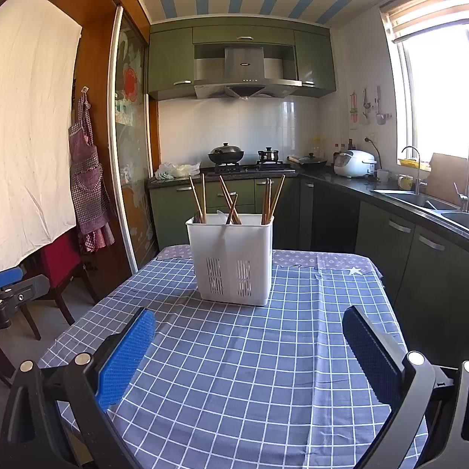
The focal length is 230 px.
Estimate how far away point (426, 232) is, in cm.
63.6
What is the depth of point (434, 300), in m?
0.604
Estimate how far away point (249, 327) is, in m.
0.367
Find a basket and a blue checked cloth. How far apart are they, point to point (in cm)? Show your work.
Basket: pixel (230, 255), depth ≈ 38.3 cm
Blue checked cloth: pixel (236, 394), depth ≈ 24.9 cm
Gap across the image ≈ 17.2 cm
Depth gap = 38.3 − 24.9 = 13.4 cm
Total distance = √(gap across the image² + depth gap²) = √(17.2² + 13.4²) = 21.8 cm
